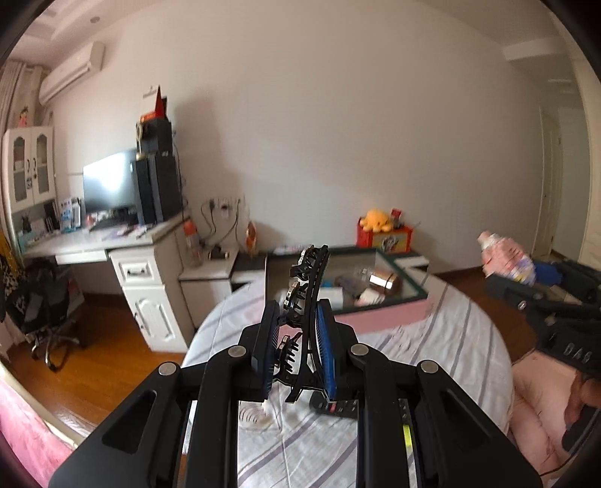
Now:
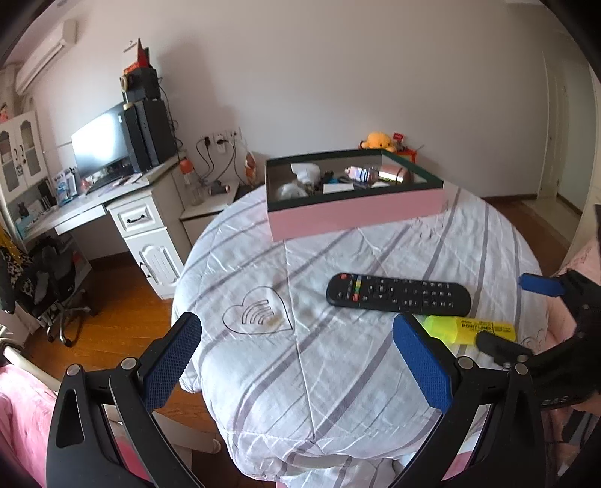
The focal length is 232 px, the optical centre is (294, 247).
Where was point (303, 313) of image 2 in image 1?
[289, 416]
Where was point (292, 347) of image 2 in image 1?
[279, 443]
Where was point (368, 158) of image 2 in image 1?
[362, 258]
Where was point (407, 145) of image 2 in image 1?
[404, 221]
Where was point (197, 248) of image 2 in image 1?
[198, 341]
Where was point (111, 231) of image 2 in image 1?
[109, 274]
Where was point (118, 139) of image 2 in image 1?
[127, 186]
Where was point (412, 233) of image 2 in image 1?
[392, 344]
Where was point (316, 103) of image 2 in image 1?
[319, 177]
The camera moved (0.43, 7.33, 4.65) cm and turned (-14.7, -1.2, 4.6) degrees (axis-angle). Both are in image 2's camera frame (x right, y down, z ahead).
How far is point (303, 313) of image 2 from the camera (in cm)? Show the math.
In image 1: (289, 416)
Lens distortion: too large to triangulate
Depth by eye: about 21.0 cm
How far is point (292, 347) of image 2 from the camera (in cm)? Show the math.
In image 1: (279, 443)
Lens distortion: too large to triangulate
Depth by eye: about 18.2 cm
